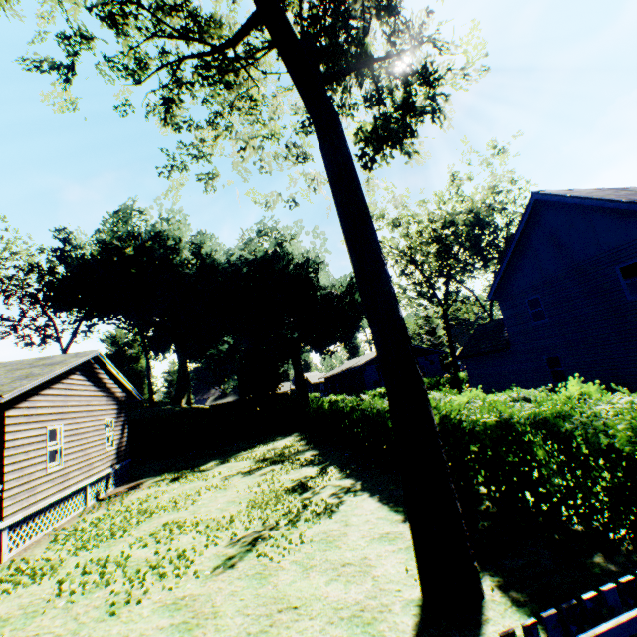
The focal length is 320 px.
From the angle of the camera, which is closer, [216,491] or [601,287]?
[216,491]

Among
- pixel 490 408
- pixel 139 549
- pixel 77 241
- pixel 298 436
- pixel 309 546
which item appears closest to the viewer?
pixel 490 408

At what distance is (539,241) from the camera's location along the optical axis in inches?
702

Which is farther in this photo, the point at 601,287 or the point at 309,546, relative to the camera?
the point at 601,287

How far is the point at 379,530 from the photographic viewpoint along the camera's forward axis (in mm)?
6875

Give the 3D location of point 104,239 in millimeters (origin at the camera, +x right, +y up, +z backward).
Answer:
(-29295, 10807, -43500)

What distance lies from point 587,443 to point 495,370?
19.8 metres

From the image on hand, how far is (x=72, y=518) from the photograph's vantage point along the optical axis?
40.3 feet

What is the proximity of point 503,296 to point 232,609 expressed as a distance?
2149cm

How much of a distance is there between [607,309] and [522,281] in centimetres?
480

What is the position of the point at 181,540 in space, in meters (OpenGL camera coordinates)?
(-3.53, -5.74, -8.22)

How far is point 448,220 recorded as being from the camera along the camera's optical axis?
35625 millimetres

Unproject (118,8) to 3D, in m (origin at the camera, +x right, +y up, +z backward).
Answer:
(-5.96, 9.26, -9.51)

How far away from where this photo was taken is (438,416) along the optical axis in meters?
7.93

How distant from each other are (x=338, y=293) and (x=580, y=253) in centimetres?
2732

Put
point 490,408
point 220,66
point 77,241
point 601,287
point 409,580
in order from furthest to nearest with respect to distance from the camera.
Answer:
point 77,241 > point 601,287 > point 220,66 > point 490,408 > point 409,580

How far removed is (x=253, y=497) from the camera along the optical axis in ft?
34.5

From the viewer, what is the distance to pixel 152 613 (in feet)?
17.7

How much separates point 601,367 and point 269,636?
18.4 m

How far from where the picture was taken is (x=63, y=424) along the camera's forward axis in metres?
12.6

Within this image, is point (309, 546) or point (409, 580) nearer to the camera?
point (409, 580)

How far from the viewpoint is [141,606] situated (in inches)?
223

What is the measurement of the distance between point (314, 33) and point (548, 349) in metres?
18.9
